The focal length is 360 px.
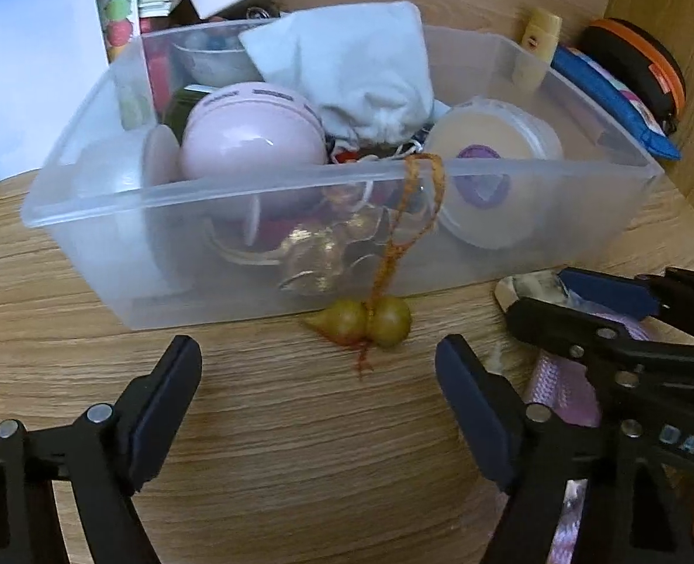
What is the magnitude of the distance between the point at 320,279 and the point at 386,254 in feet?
0.082

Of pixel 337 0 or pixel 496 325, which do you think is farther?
pixel 337 0

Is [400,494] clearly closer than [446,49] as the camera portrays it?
Yes

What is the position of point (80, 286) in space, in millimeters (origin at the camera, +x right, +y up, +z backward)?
(-122, -5, -134)

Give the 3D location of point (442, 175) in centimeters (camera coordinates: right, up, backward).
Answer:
(2.6, 2.8, -9.2)

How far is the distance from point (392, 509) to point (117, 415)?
9.0cm

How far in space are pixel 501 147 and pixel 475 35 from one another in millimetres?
131

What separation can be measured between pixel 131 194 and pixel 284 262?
0.051 metres

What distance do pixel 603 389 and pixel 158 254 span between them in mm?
135

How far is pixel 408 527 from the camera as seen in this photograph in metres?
0.101

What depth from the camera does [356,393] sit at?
0.129 metres

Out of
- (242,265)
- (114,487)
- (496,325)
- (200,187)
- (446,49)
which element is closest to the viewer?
(114,487)

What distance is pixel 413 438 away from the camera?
12.1 centimetres

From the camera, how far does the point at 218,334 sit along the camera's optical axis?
0.440 feet

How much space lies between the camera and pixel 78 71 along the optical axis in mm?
139

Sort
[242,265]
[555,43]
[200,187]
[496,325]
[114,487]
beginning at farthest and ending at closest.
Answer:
[555,43] → [496,325] → [242,265] → [200,187] → [114,487]

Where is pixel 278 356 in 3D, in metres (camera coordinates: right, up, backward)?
(-0.025, -0.028, -0.133)

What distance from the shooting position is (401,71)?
16.8 cm

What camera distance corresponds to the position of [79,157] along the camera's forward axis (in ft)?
0.297

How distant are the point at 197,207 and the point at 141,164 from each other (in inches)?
1.21

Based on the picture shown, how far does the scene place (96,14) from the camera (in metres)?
0.117

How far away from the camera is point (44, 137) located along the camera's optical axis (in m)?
0.160
